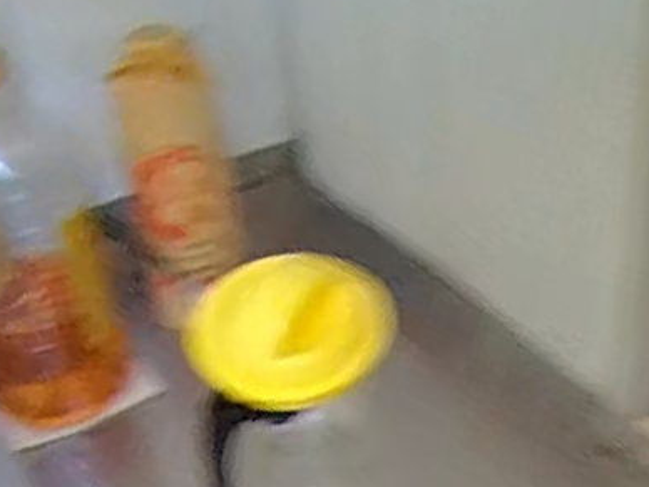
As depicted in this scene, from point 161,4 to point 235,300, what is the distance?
30.7 centimetres

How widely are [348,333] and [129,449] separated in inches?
10.49

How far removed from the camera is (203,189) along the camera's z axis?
0.728m

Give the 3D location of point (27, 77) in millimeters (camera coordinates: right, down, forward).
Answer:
(-207, -115, 678)

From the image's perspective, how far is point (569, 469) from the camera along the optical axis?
27.71 inches

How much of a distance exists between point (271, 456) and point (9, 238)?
241 millimetres

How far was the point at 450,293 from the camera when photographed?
2.295ft

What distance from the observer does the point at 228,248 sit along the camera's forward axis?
77.5 cm

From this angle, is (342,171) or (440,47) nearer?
(440,47)

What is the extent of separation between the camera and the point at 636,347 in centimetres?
58.2

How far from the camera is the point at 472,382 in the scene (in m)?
0.706

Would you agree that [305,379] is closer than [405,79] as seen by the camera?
Yes

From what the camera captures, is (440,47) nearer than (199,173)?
Yes

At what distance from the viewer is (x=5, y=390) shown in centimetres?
71.0

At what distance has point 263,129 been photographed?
87.0 centimetres

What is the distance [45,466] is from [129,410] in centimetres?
7.3

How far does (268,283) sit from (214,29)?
33.4 cm

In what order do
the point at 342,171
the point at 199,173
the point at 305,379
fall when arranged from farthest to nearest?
the point at 342,171
the point at 199,173
the point at 305,379

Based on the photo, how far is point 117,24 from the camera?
0.719m

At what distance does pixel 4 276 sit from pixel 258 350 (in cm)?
25.1

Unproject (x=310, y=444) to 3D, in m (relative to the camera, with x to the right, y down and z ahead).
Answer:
(-0.009, 0.126, 0.621)

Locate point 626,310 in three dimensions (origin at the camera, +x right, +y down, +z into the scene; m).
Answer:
(0.173, 0.038, 0.577)

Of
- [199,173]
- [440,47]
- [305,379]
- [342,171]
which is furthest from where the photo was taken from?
[342,171]
